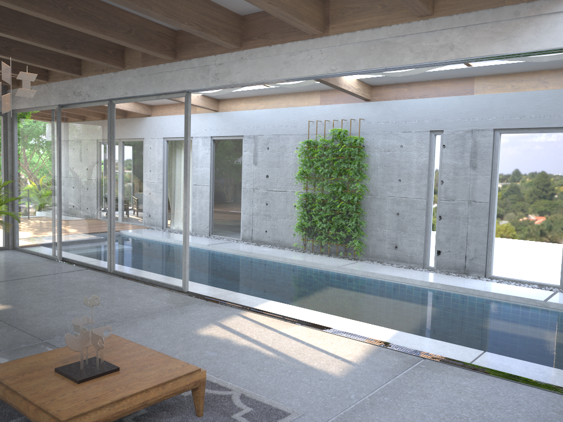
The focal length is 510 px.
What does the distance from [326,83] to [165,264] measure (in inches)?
161

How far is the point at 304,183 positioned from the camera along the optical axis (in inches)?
419

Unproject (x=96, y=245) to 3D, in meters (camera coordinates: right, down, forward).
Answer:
(-3.05, 0.57, 8.46)

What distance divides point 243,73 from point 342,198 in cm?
442

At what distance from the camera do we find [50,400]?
298 centimetres

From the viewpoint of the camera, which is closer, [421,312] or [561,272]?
[421,312]

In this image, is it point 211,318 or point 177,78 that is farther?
point 177,78

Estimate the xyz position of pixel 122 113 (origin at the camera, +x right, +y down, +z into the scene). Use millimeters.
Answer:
(-2433, -1488, 7841)

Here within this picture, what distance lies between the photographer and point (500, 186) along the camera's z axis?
8.40m

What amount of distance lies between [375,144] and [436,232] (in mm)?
2027

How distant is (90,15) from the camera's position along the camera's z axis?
5776mm

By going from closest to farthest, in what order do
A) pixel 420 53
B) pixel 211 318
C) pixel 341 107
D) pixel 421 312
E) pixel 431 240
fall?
pixel 420 53
pixel 211 318
pixel 421 312
pixel 431 240
pixel 341 107

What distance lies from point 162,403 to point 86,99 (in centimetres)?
593

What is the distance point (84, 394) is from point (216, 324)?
8.66 ft

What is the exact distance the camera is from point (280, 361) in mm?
4636

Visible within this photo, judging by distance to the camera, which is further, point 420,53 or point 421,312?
point 421,312

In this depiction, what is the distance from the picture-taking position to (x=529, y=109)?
8.01m

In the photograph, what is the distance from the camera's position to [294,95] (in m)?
11.0

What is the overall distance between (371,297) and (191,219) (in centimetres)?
698

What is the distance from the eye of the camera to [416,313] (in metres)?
6.54

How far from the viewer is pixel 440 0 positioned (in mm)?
4487

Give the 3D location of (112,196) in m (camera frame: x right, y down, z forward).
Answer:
(-2.68, -0.23, 8.10)

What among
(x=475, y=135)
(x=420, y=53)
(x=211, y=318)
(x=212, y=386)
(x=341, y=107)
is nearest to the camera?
(x=212, y=386)
